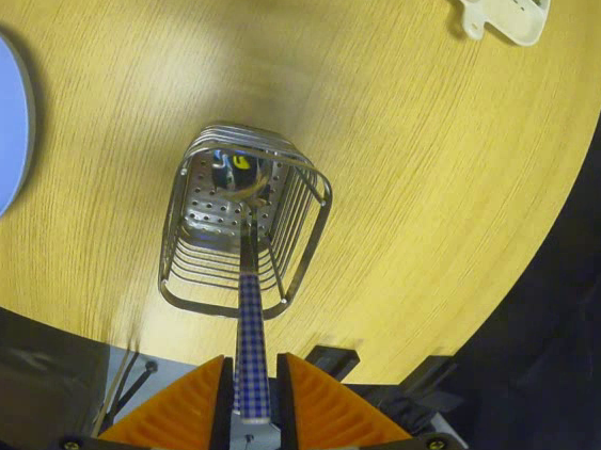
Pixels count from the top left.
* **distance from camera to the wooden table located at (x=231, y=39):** 208 millimeters
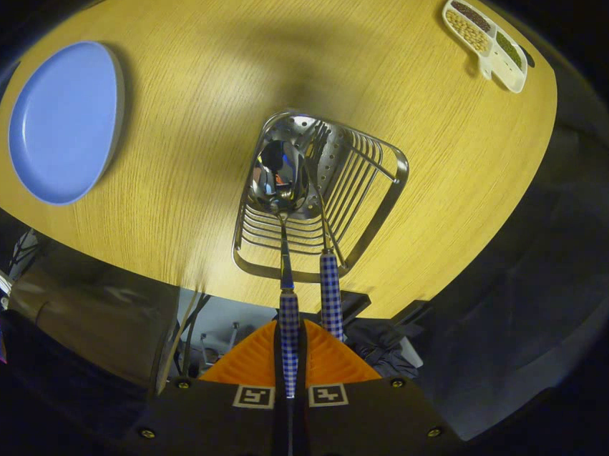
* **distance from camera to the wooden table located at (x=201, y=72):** 136 millimeters
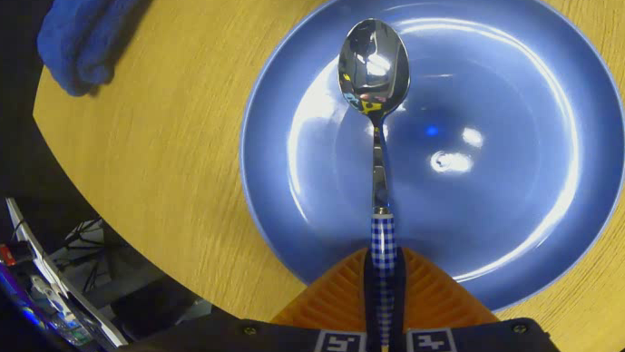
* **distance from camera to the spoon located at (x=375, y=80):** 120 millimeters
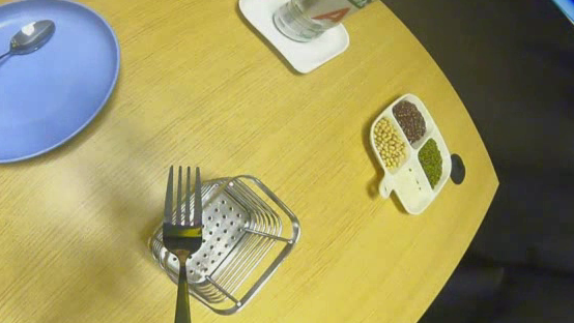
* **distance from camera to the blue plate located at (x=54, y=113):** 264 millimeters
